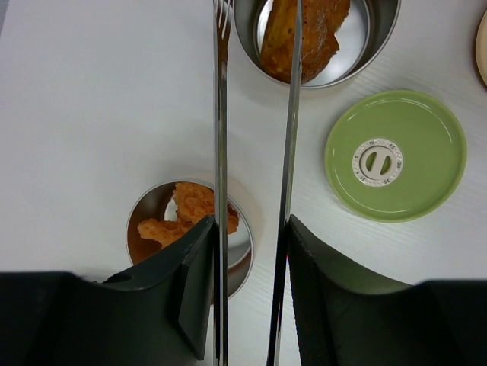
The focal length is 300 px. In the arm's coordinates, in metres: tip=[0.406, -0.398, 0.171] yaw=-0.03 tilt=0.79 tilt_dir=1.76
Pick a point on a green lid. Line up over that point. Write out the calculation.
Green lid: pixel (396, 149)
Spot straight below the gripper: (281, 187)
Offset right in the image ≈ 0.102 m
Offset up in the image ≈ 0.036 m
Image right, in the arm's axes = (cos(yaw), sin(yaw)) = (cos(-0.03), sin(-0.03)) = (1.000, -0.030)
Image up, in the arm's axes = (-sin(yaw), cos(yaw)) = (0.030, 1.000)
Move = offset right × image right + offset up × image up = 0.102 × (1.000, -0.030) + 0.036 × (0.030, 1.000) = (0.103, 0.033) m
Goal = tip + move = (0.406, -0.398) + (0.103, 0.033) = (0.509, -0.365) m
Length of the move = √(0.103² + 0.033²) = 0.108 m
Lined up before moving (within 0.02 m)? 0.108 ≥ 0.02, so no
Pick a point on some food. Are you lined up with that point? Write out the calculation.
Food: pixel (323, 15)
Spot straight below the gripper: (281, 187)
Offset right in the image ≈ 0.036 m
Offset up in the image ≈ 0.135 m
Image right, in the arm's axes = (cos(yaw), sin(yaw)) = (cos(-0.03), sin(-0.03)) = (1.000, -0.030)
Image up, in the arm's axes = (-sin(yaw), cos(yaw)) = (0.030, 1.000)
Move = offset right × image right + offset up × image up = 0.036 × (1.000, -0.030) + 0.135 × (0.030, 1.000) = (0.040, 0.134) m
Goal = tip + move = (0.406, -0.398) + (0.040, 0.134) = (0.446, -0.264) m
Length of the move = √(0.040² + 0.134²) = 0.140 m
Lined up (within 0.02 m)? 0.140 ≥ 0.02, so no
